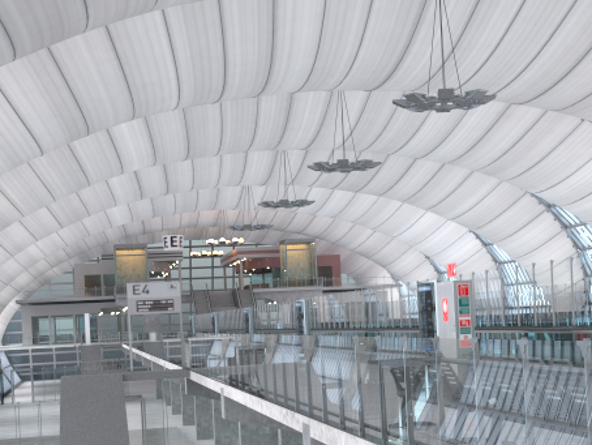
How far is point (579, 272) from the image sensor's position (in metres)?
21.3

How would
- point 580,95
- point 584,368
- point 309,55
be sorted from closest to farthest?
point 584,368
point 309,55
point 580,95

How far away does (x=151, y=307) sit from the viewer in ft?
113

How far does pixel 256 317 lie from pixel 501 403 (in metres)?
56.7

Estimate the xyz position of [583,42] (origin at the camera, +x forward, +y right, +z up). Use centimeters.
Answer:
(4941, 1232, 771)

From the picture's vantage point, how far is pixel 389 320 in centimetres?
3532

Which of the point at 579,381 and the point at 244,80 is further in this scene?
the point at 244,80

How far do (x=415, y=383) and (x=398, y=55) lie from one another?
41284mm

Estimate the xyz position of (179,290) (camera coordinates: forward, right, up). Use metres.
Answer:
(34.61, -3.44, -2.03)

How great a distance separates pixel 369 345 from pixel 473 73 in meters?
42.1

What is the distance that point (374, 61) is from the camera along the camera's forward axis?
5051 centimetres

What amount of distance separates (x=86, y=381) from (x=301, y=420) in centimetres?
1789

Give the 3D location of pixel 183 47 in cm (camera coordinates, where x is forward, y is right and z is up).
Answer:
(4658, -438, 682)

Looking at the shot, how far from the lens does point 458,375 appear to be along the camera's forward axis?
8.61 metres

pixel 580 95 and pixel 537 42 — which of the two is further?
pixel 580 95

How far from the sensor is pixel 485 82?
175 feet

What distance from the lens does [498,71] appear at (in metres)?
51.7

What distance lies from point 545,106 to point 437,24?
10.7 m

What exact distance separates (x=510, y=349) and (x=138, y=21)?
3873cm

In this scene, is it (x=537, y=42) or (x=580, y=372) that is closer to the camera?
(x=580, y=372)

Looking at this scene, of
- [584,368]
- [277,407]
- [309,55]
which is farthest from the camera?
[309,55]

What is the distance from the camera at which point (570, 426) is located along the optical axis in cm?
655

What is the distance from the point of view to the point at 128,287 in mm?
34381
